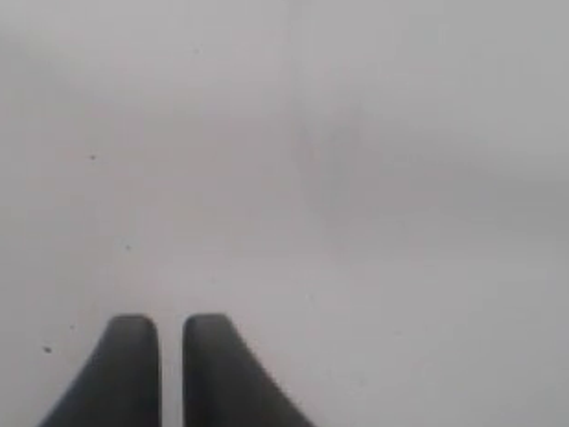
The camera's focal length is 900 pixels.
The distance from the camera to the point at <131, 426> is 8.4 cm.
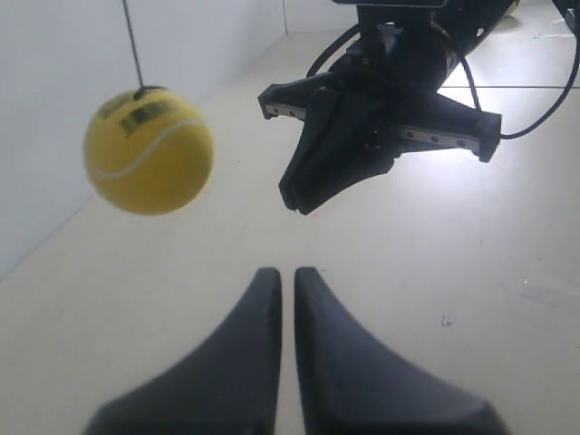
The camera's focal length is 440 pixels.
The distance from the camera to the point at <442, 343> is 36.8 cm.
